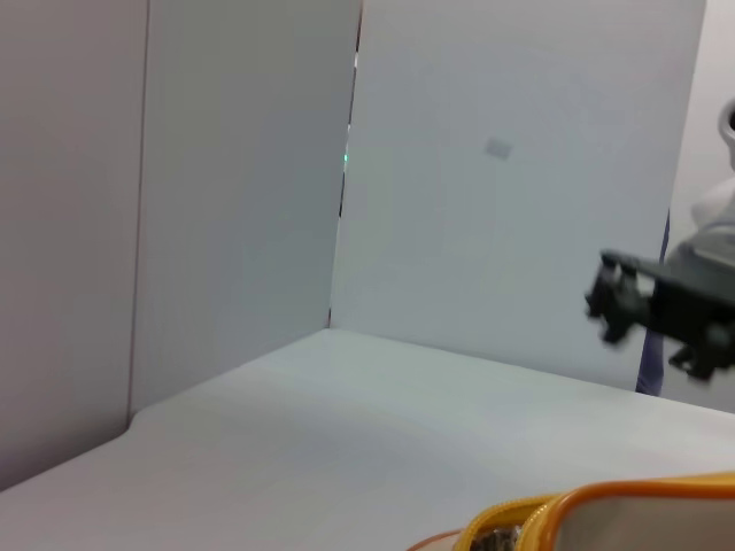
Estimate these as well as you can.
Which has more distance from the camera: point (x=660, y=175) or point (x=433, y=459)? The more distant is point (x=660, y=175).
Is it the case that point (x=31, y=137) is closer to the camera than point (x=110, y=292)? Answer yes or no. Yes
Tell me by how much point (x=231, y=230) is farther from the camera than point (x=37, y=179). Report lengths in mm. Point (x=231, y=230) is farther by 239 millimetres.
